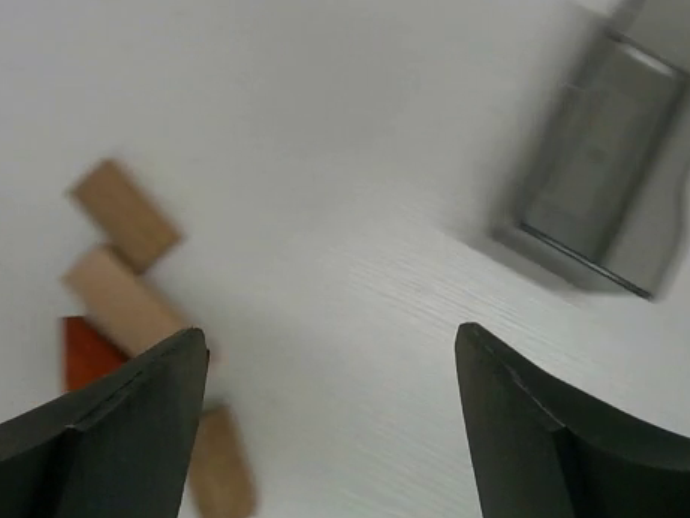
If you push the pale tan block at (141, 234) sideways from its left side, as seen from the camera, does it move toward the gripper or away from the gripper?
Toward the gripper
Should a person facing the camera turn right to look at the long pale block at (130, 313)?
Yes
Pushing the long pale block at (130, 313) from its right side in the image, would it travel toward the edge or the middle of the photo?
The edge
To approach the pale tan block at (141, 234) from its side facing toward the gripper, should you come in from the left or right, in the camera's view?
Right
